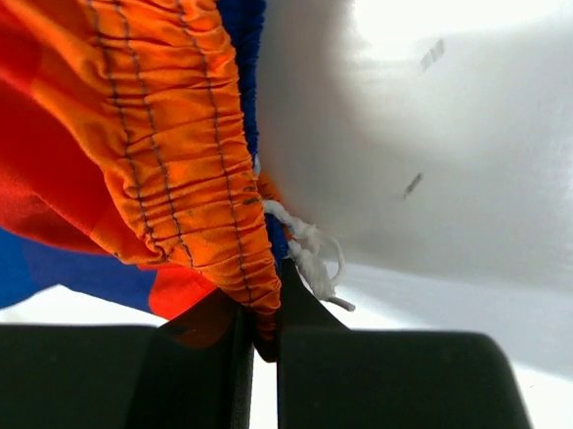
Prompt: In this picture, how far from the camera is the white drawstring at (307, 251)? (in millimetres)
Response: Roughly 131 millimetres from the viewpoint.

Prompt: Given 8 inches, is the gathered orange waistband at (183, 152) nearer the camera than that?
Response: Yes.

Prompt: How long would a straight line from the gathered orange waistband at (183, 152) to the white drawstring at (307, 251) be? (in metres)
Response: About 0.058 metres.

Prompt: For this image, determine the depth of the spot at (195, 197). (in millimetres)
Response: 94 millimetres or so.

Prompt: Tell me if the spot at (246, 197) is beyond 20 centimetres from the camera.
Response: No.

